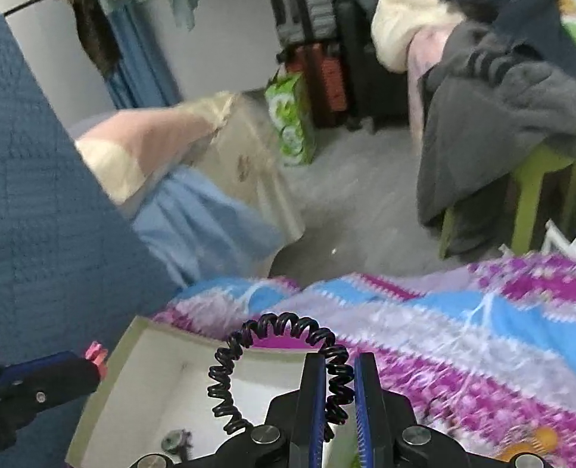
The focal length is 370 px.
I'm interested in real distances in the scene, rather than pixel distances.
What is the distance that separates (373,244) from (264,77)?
1.559 meters

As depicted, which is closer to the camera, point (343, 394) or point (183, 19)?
point (343, 394)

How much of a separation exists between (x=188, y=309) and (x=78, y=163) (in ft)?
0.696

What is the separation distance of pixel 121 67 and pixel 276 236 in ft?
6.879

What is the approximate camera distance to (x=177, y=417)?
0.379 m

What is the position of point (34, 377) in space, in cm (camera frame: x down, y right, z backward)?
(6.3, -12.4, -13.4)

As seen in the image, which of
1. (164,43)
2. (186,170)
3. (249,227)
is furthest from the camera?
(164,43)

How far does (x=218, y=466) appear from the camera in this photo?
6.5 cm

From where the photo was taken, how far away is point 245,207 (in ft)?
2.046

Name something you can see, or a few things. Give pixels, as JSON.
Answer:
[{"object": "black spiral hair tie", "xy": [273, 343]}]

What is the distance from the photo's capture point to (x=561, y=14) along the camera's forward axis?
0.601 meters

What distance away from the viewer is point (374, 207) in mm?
1205

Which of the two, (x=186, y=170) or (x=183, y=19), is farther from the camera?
(x=183, y=19)

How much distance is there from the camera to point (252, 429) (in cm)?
7.9

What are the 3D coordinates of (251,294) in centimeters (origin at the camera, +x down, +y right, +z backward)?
(7.6, -4.7, -46.3)

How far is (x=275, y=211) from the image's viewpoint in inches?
35.74

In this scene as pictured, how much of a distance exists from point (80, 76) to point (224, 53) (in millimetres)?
963

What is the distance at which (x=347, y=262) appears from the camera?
1052 millimetres
